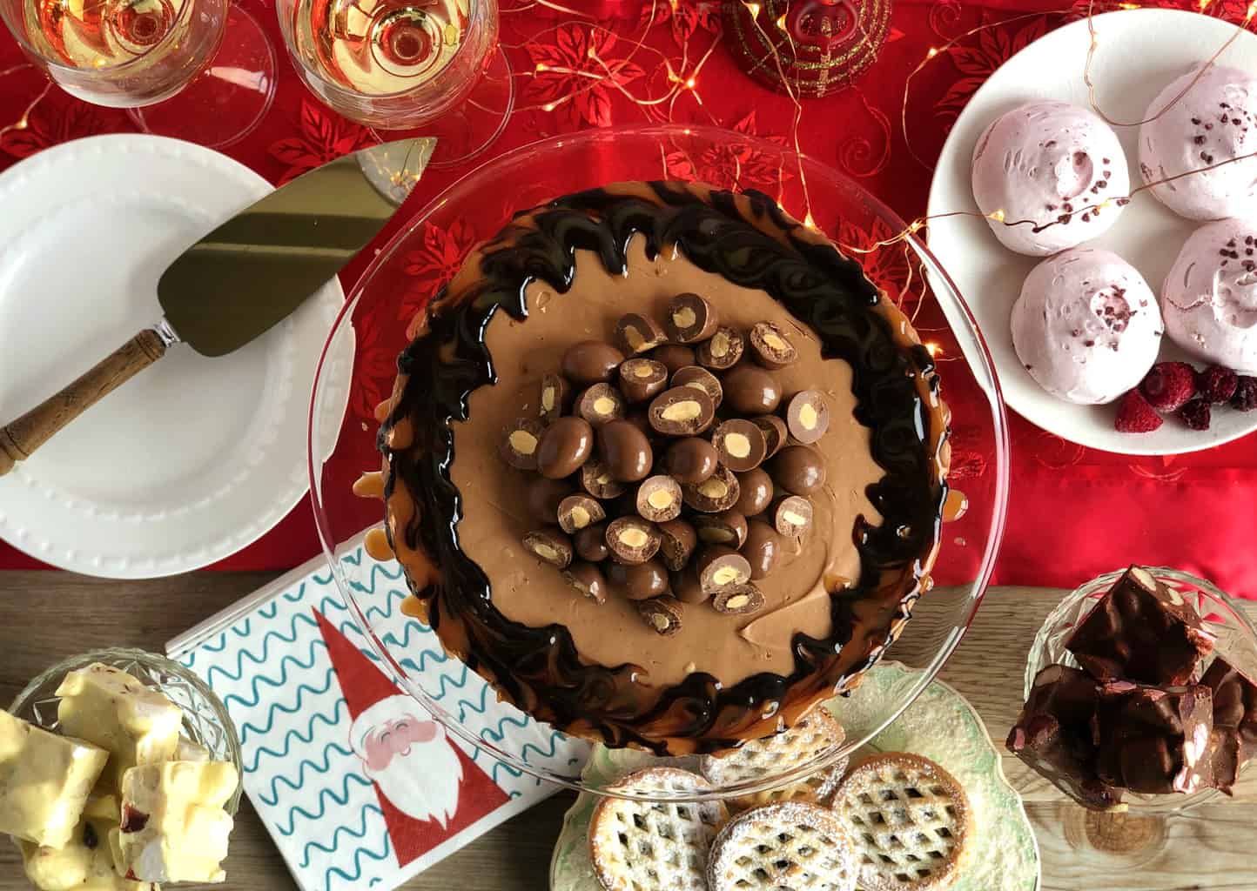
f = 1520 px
Compute the depth of the glass serving dish @ (591, 170) in camera coordinates. Answer in centimetres.
=> Approx. 70.6 cm.
Camera-to-white scalloped plate @ (909, 730) range in centimetres?
=> Approx. 72.7 cm.
At what distance from the camera does the point at (781, 237) appear in centimetres?
=> Approx. 62.9 cm.
Could you work out the distance between the chocolate cheesecake @ (667, 464) and the point at (110, 525) in centimetres?
=> Approx. 27.3 cm.
